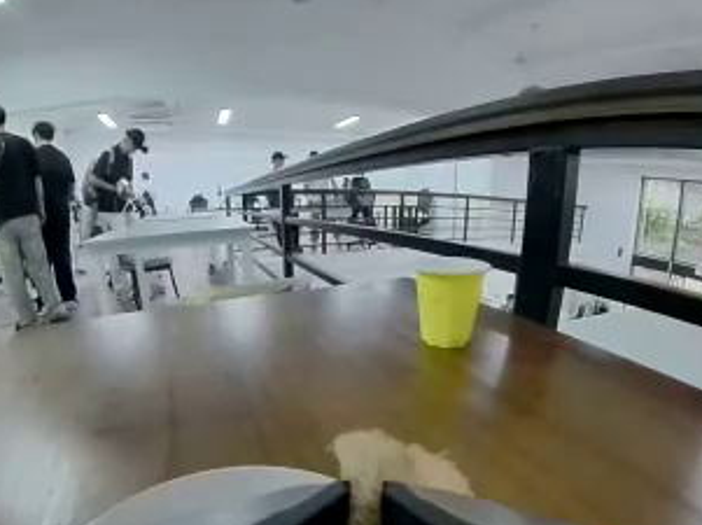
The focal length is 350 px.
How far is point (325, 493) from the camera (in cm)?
9.8
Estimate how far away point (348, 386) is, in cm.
26.5
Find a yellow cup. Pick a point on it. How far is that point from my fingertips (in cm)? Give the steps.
Where the fingertips would meet: at (341, 478), depth ≈ 10.7 cm
Yellow cup: at (448, 285), depth ≈ 30.6 cm
Ahead = object depth - fingertip depth = 30.6 - 10.7 = 19.9 cm
Right of the fingertips ≈ 8.3 cm
Down from the fingertips ≈ -7.7 cm
Total distance = √(ahead² + right² + down²) = √(19.9² + 8.3² + (-7.7)²) = 22.9 cm
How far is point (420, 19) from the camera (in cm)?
352.2
